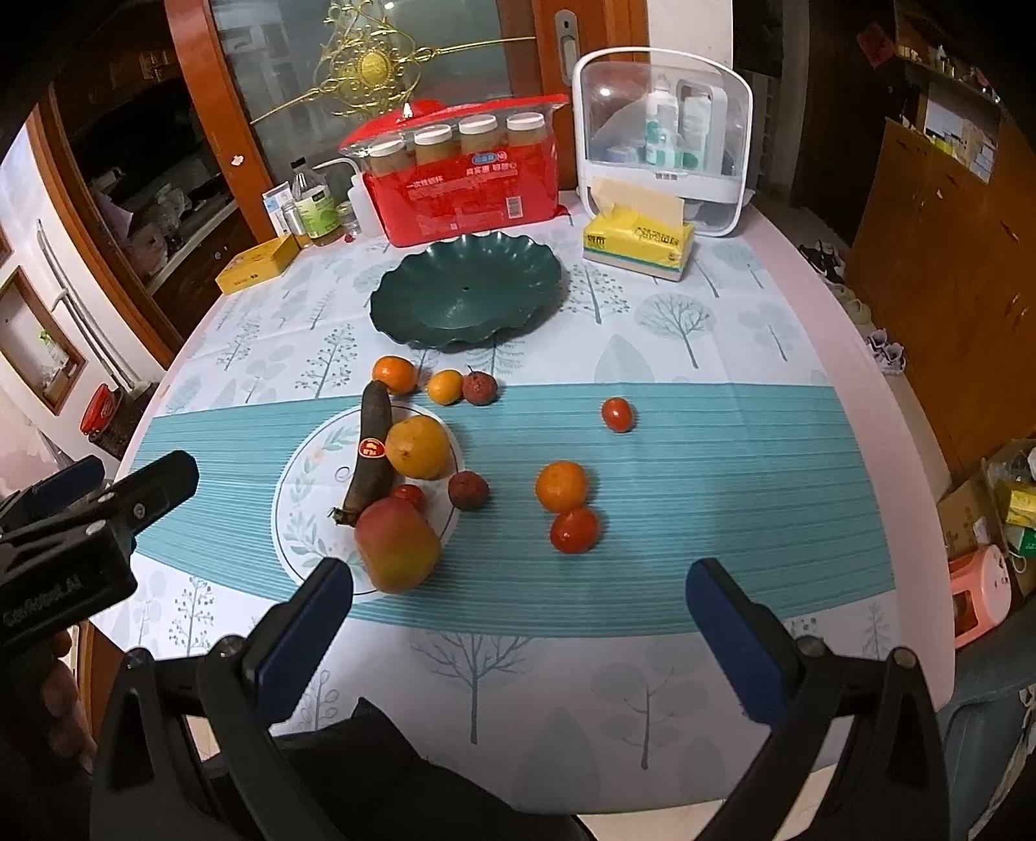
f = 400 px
[request] How far do you reckon the small red tomato at (574, 532) is from the dark green scalloped plate at (469, 287)? Give it in centimetres.
[reply] 35.1 cm
[request] Am I right that the small red tomato at (574, 532) is wider than 7 cm?
[reply] no
[request] Let me know the depth of the dark green scalloped plate. Give it in centimetres.
[reply] 47.9 cm
